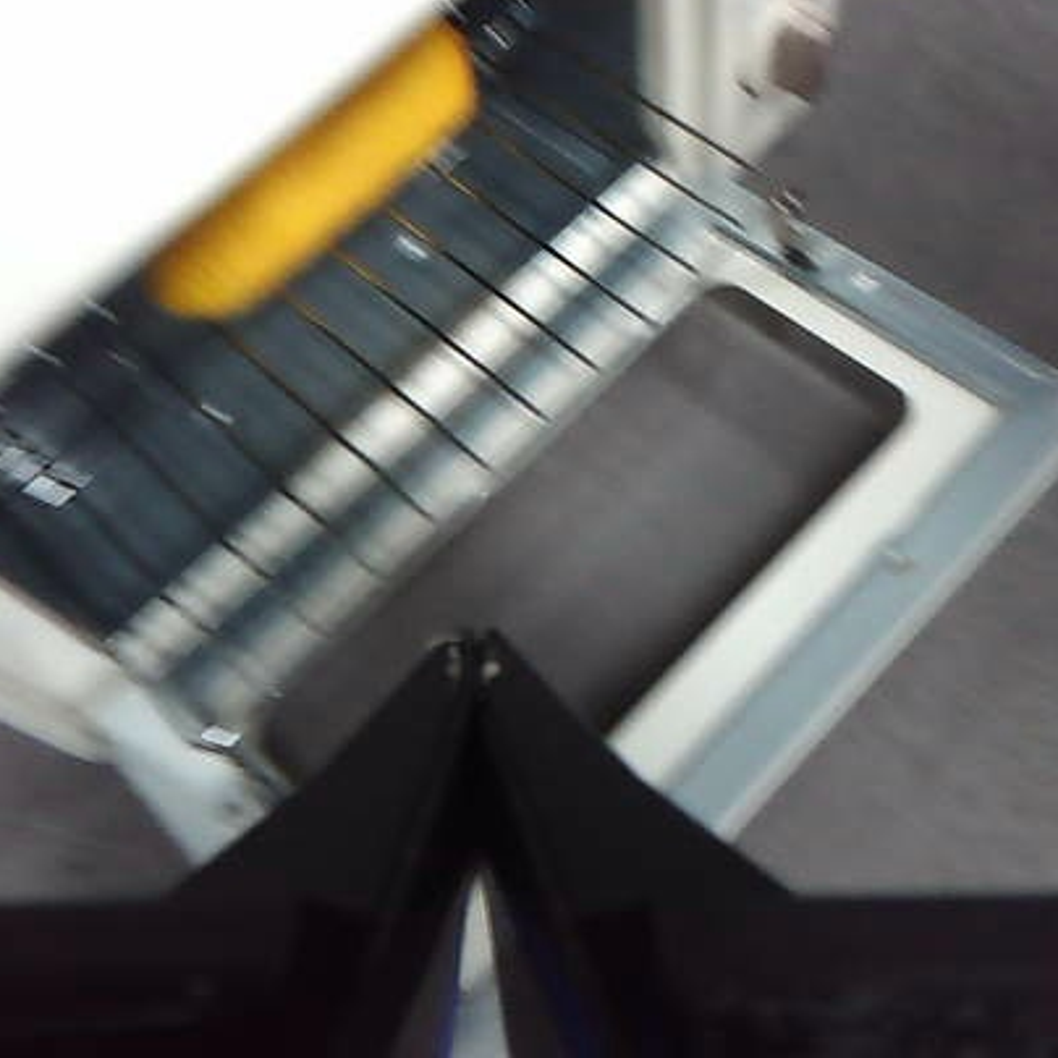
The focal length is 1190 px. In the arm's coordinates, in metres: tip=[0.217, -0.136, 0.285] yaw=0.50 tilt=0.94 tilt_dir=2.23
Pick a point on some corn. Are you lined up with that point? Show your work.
Corn: pixel (318, 176)
Where the gripper would land if it went straight down: (681, 1021)
Gap right in the picture: about -0.076 m
Gap up in the picture: about 0.212 m
Picture right, in the arm's axes = (cos(yaw), sin(yaw)) = (cos(0.50), sin(0.50)) = (0.878, 0.479)
Picture up, in the arm's axes = (-sin(yaw), cos(yaw)) = (-0.479, 0.878)
Move = gap right * picture right + gap up * picture up = -0.076 * (0.878, 0.479) + 0.212 * (-0.479, 0.878) = (-0.168, 0.150) m
Target = tip + move = (0.217, -0.136) + (-0.168, 0.150) = (0.049, 0.014) m
Length of the move = sqrt((-0.168)^2 + 0.150^2) = 0.225 m
Lined up (within 0.02 m)? 0.225 >= 0.02, so no
